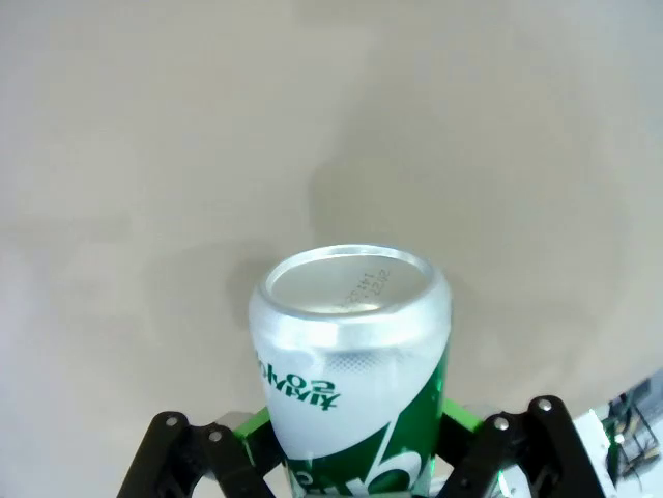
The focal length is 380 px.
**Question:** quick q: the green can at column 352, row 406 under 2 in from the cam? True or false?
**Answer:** False.

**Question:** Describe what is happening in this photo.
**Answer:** A gripper with black fingers and bright green parts is holding a green and white drink can, with one silver end facing the camera. Behind it is a plain, pale surface with soft shadows. Some dark, cluttered items can be seen in the lower right corner.

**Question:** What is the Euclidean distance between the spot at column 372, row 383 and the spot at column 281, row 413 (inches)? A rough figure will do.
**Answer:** Roughly 1 in.

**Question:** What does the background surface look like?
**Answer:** It is a plain, pale beige-grey surface with soft shadows on it.

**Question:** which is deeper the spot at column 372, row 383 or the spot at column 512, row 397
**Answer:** The spot at column 512, row 397.

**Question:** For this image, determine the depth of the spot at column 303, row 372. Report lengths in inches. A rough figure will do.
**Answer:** Roughly 3 in.

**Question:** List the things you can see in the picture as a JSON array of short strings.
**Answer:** ["green and white drink can", "black gripper fingers with green parts", "pale beige-grey surface", "dark cluttered items in the lower right corner"]

